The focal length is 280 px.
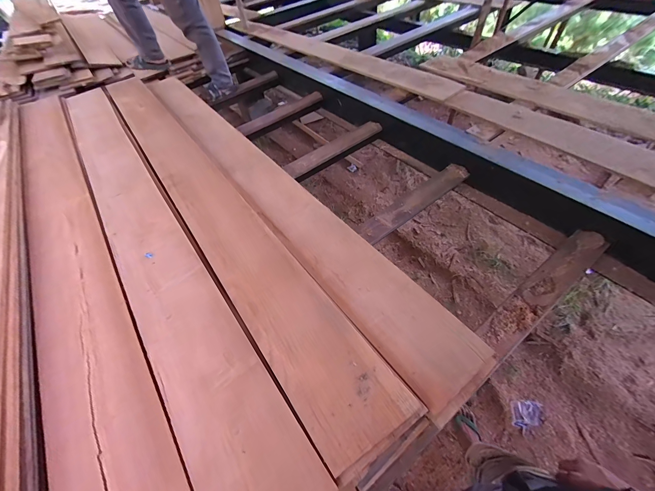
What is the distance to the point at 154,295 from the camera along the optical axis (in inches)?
28.21

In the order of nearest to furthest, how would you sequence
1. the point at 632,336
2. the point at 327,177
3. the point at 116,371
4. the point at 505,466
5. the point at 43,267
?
the point at 116,371, the point at 505,466, the point at 43,267, the point at 632,336, the point at 327,177

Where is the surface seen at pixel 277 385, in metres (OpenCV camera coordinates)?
(-0.099, 0.275, 0.558)

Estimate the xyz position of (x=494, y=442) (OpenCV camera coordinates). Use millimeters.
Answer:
(742, 875, 1259)

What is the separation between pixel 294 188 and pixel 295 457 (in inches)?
30.00

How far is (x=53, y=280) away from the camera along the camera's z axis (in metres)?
0.78

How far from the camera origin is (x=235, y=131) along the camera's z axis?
1.27 metres

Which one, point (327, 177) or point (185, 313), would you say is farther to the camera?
point (327, 177)

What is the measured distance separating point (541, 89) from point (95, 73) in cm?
281.4

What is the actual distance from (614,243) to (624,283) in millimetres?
130

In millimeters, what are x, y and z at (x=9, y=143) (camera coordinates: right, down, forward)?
(-1414, -453, 1260)

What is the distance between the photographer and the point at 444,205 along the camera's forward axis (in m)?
2.16

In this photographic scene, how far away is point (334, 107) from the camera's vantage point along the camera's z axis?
5.690ft

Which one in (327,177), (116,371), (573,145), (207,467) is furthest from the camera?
(327,177)

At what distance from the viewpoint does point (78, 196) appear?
1018 mm

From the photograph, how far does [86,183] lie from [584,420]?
2331 millimetres

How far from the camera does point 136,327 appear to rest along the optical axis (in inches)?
26.19

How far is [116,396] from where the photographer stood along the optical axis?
57.1 centimetres

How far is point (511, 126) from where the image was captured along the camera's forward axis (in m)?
1.12

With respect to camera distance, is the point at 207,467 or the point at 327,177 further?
the point at 327,177

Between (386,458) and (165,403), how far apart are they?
1.480 feet

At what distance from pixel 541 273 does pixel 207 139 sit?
4.496 ft

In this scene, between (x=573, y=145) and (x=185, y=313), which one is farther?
(x=573, y=145)
